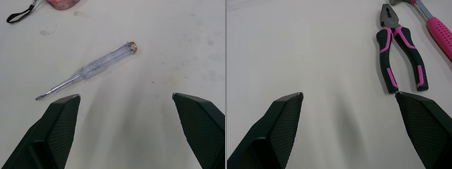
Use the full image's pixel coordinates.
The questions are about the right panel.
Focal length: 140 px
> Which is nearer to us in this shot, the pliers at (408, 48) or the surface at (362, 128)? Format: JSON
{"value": "surface at (362, 128)"}
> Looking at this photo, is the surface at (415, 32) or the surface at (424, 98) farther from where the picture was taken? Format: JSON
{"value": "surface at (415, 32)"}
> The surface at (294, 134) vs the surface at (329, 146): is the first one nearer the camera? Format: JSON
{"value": true}
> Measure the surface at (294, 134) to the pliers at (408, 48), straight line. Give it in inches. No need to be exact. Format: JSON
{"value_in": 7}
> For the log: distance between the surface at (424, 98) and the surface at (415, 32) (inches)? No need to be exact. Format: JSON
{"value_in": 8}
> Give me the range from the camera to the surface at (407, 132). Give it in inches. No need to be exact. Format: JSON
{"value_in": 3}
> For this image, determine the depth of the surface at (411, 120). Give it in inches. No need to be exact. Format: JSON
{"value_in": 3}
